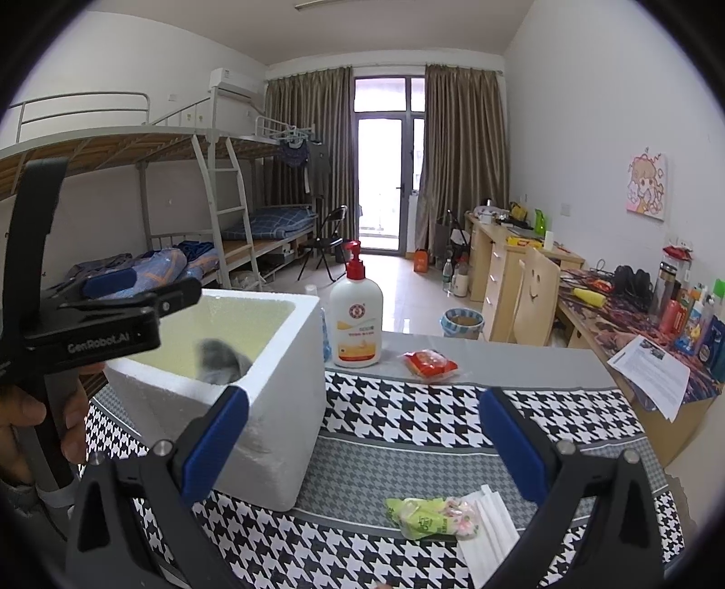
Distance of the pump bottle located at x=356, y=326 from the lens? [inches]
15.7
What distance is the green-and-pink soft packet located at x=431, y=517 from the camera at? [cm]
18.2
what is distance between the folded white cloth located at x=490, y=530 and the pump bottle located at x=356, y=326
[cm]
31.4
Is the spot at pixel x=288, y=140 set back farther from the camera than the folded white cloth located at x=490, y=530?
yep
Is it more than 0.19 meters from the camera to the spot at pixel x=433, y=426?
yep
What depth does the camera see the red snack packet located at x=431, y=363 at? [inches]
16.0
